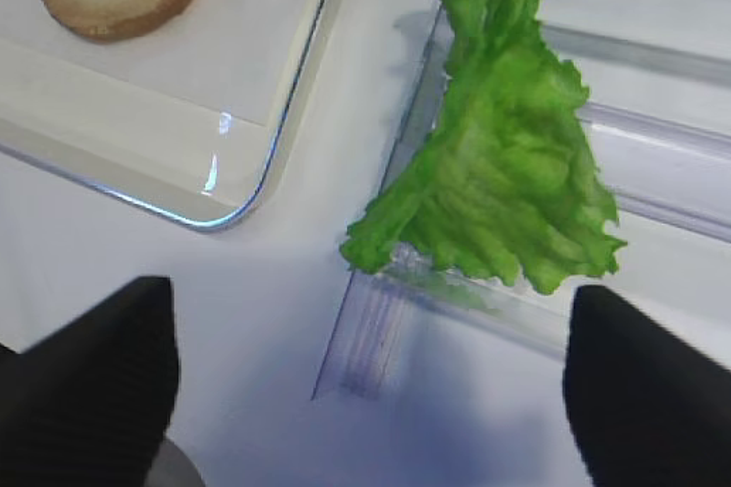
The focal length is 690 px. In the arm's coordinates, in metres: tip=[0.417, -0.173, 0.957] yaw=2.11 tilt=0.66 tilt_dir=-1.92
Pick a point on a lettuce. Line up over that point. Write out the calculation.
Lettuce: at (502, 198)
Spot straight below the gripper: (535, 289)
Error right in the picture ≈ -0.003 m
Error up in the picture ≈ 0.028 m
Picture right, in the arm's axes = (cos(yaw), sin(yaw)) = (cos(2.11), sin(2.11)) = (-0.513, 0.858)
Picture up, in the arm's axes = (-sin(yaw), cos(yaw)) = (-0.858, -0.513)
Move = error right × picture right + error up × picture up = -0.003 × (-0.513, 0.858) + 0.028 × (-0.858, -0.513) = (-0.022, -0.017) m
Target = tip + move = (0.417, -0.173) + (-0.022, -0.017) = (0.395, -0.190) m
Distance to move = √((-0.022)² + (-0.017)²) = 0.028 m
Already lined up (within 0.02 m)? 0.028 ≥ 0.02, so no
